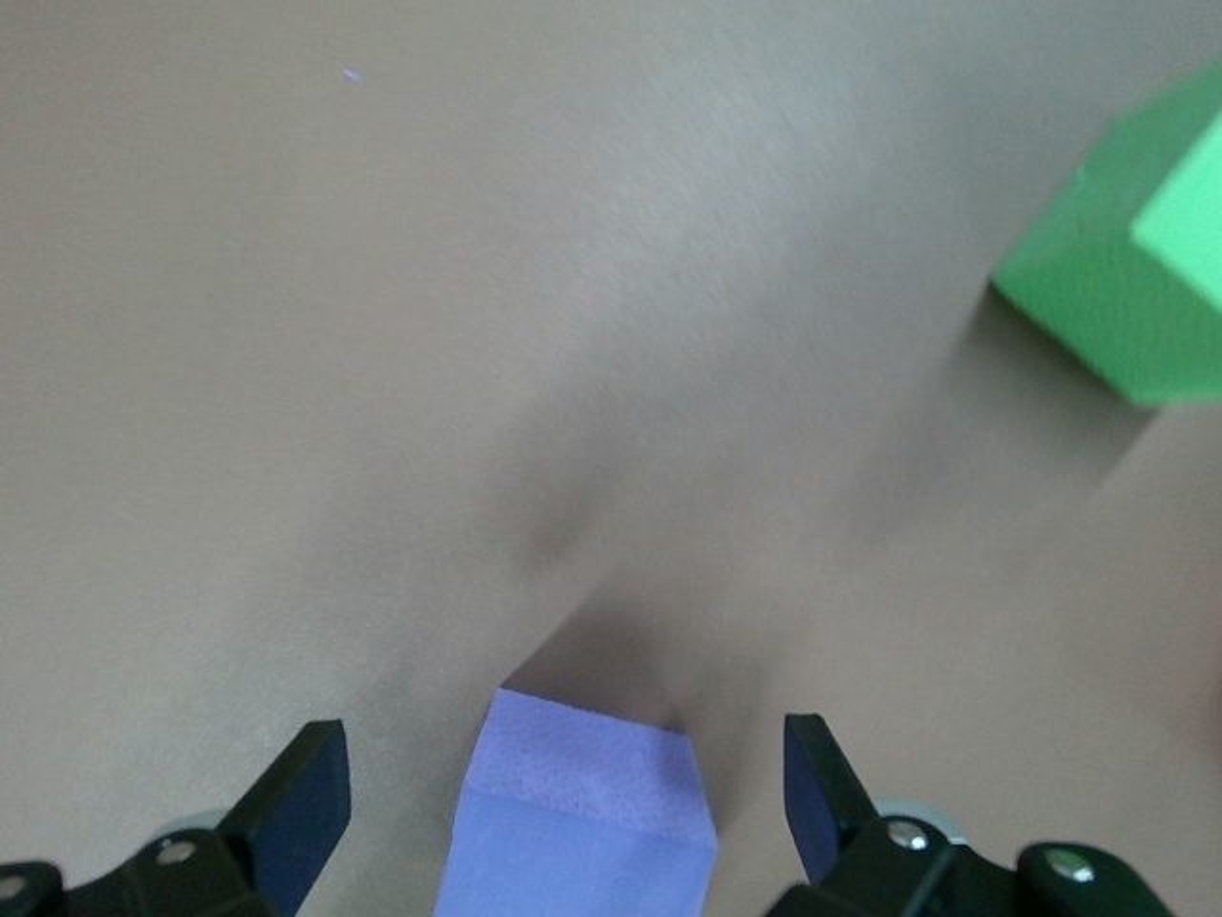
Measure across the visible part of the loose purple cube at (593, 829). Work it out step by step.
Physical size ≈ 6.1 cm
Endpoints: (458, 798), (715, 857)
Size in pixels = sqrt((715 - 458)^2 + (857 - 798)^2) = 264 px
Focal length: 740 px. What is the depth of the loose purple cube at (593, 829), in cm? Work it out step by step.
Depth = focal length * physical size / size in pixels = 740 * 6.1 / 264 = 17.1 cm
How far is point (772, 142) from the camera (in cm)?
21.4
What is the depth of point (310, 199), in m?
0.21
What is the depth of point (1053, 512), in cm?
22.1
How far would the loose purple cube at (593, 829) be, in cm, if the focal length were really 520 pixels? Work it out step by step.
Depth = focal length * physical size / size in pixels = 520 * 6.1 / 264 = 12.0 cm
